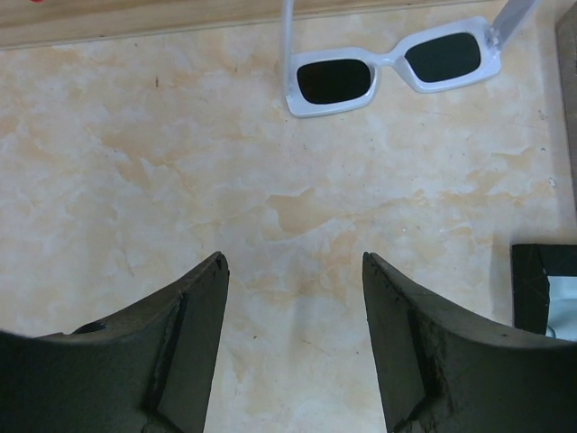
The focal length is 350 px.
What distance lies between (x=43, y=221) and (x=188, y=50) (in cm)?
15.2

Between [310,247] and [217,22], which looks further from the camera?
[217,22]

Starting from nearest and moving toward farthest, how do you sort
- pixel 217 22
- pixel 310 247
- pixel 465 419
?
pixel 465 419, pixel 310 247, pixel 217 22

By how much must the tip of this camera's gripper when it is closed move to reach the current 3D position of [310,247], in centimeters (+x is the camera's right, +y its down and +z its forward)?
(1.0, 0.0, 7.4)

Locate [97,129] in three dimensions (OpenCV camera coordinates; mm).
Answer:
(-134, -60, 240)

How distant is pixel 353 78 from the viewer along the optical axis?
0.235m

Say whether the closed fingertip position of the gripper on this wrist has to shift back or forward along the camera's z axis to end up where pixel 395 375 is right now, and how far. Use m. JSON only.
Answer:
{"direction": "back", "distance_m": 0.049}

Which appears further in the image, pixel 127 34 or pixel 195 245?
pixel 127 34

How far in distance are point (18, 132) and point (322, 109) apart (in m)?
0.210

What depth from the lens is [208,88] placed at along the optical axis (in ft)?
0.795

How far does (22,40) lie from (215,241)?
0.649ft

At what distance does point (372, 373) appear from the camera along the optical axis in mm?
211

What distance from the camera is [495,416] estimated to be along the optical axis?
56 millimetres

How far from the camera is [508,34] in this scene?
21.5 centimetres

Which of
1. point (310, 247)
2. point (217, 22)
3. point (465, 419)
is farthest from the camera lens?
point (217, 22)

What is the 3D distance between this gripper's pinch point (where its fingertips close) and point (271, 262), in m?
0.075

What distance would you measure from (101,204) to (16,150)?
7.4 cm

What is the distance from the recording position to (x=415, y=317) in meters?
0.085

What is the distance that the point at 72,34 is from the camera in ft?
0.792

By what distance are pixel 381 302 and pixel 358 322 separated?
10.6cm

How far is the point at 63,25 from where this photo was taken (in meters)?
0.233

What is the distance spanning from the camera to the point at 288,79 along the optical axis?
0.214 metres

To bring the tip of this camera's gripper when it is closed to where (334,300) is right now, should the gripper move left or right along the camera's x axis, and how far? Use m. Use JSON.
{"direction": "right", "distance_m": 0.024}

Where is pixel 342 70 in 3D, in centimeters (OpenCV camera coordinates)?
(3.3, -9.8, 23.6)

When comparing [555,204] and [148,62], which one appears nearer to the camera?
[555,204]

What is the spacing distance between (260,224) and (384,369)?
13.2 centimetres

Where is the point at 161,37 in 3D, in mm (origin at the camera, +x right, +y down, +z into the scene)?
(-94, -128, 249)
